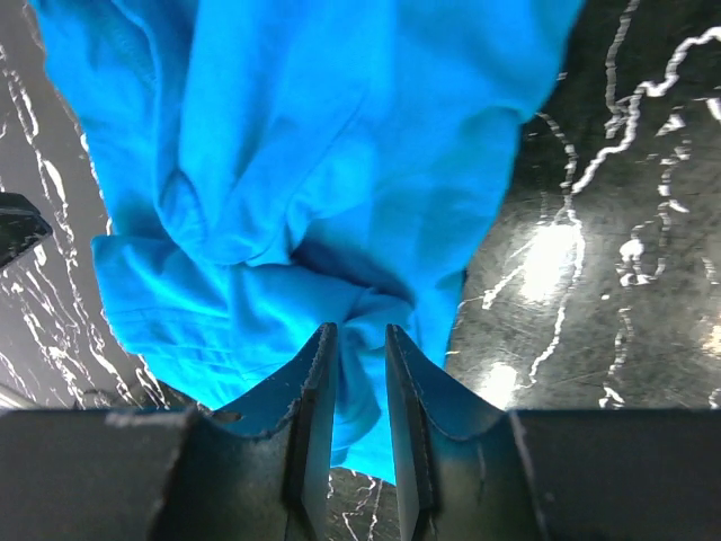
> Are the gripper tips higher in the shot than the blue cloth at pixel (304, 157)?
no
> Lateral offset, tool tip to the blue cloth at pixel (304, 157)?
1.9 cm left
